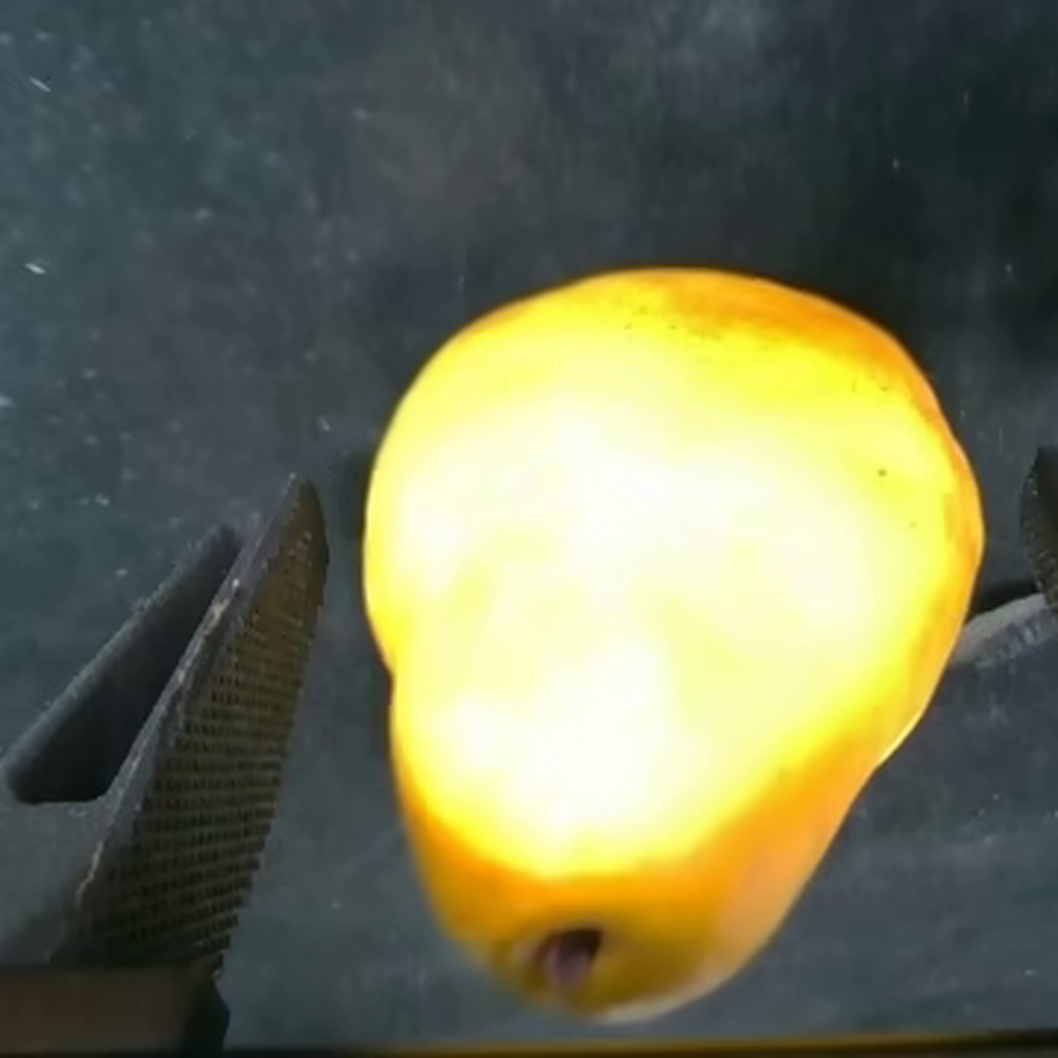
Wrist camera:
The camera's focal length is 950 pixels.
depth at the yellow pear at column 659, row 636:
7.3 cm
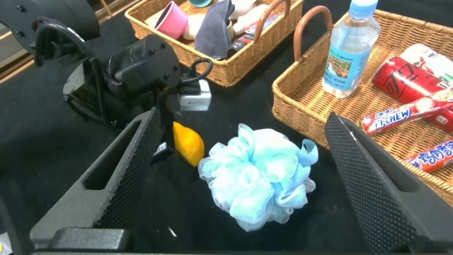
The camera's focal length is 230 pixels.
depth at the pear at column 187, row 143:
37.0 cm
